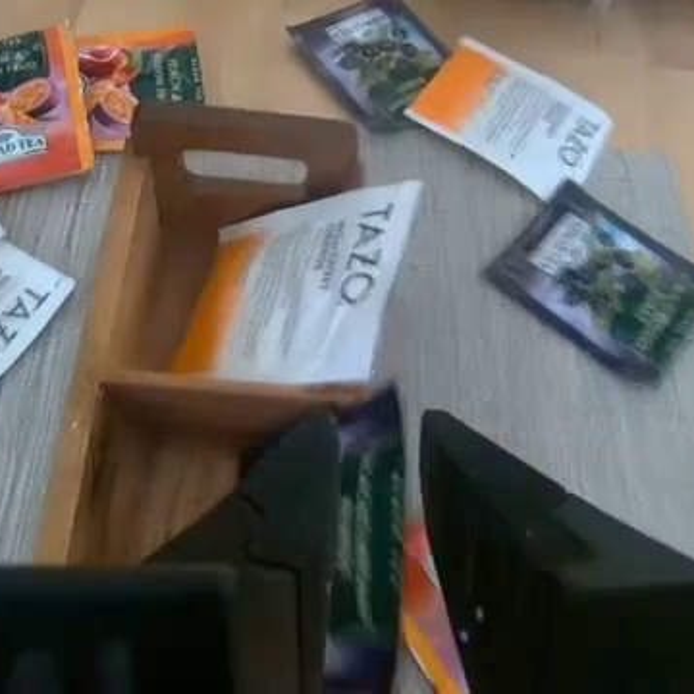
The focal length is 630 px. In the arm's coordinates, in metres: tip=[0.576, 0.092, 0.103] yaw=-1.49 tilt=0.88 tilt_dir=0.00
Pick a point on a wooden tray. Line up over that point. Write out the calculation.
Wooden tray: at (159, 427)
Spot straight below the gripper: (310, 561)
Offset right in the picture ≈ -0.050 m
Offset up in the picture ≈ 0.037 m
Picture right, in the arm's axes = (cos(yaw), sin(yaw)) = (cos(-1.49), sin(-1.49)) = (0.081, -0.997)
Picture up, in the arm's axes = (-sin(yaw), cos(yaw)) = (0.997, 0.081)
Move = offset right · picture right + offset up · picture up = -0.050 · (0.081, -0.997) + 0.037 · (0.997, 0.081) = (0.033, 0.053) m
Target = tip + move = (0.576, 0.092) + (0.033, 0.053) = (0.609, 0.145) m
Distance to move = √(0.033² + 0.053²) = 0.062 m
Already lined up (within 0.02 m)? 0.062 ≥ 0.02, so no
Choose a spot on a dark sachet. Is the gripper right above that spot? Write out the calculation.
Dark sachet: at (604, 282)
Spot straight below the gripper: (310, 561)
Offset right in the picture ≈ 0.119 m
Offset up in the picture ≈ 0.110 m
Picture right, in the arm's axes = (cos(yaw), sin(yaw)) = (cos(-1.49), sin(-1.49)) = (0.081, -0.997)
Picture up, in the arm's axes = (-sin(yaw), cos(yaw)) = (0.997, 0.081)
Move = offset right · picture right + offset up · picture up = 0.119 · (0.081, -0.997) + 0.110 · (0.997, 0.081) = (0.119, -0.110) m
Target = tip + move = (0.576, 0.092) + (0.119, -0.110) = (0.695, -0.018) m
Distance to move = √(0.119² + (-0.110)²) = 0.162 m
Lined up (within 0.02 m)? 0.162 ≥ 0.02, so no
